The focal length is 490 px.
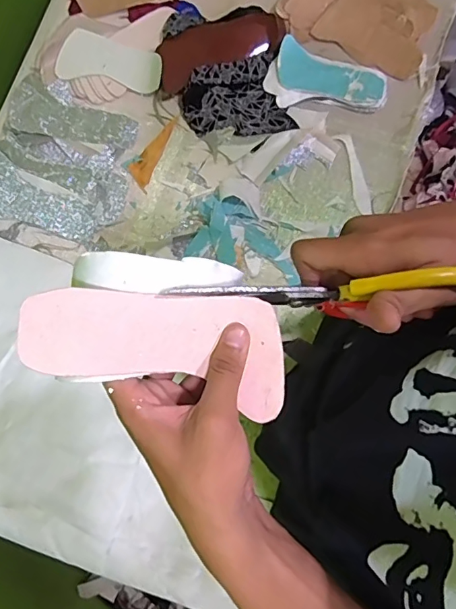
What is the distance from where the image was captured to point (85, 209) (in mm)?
677

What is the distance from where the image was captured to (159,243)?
68.0 cm

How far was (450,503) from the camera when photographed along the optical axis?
0.889 feet

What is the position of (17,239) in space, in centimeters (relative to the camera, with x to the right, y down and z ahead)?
(-30.6, -9.5, 68.8)

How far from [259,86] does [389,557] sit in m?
0.641

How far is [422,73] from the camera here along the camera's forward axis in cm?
75.2

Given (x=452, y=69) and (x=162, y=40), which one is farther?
(x=452, y=69)

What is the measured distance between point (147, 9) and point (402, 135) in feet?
1.434

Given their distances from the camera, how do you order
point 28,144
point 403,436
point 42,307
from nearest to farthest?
point 42,307, point 403,436, point 28,144

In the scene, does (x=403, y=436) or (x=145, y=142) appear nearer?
(x=403, y=436)

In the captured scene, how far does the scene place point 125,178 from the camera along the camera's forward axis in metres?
0.712

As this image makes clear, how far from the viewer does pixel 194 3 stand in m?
0.747

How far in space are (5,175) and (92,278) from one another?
479 mm

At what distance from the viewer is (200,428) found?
0.272 metres

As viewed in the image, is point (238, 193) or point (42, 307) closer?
point (42, 307)

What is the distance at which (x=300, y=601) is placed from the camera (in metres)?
0.291

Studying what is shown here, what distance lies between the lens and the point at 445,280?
0.929ft

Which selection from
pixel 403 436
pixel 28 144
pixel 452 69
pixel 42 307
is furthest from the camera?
pixel 452 69

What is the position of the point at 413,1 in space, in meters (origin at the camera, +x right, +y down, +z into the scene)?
(0.271, -0.444, 0.711)

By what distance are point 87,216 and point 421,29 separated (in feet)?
1.867

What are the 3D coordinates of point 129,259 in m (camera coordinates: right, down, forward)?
(-0.060, -0.027, 0.290)

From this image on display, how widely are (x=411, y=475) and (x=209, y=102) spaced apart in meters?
0.590

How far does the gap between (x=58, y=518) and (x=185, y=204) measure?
46.0 cm
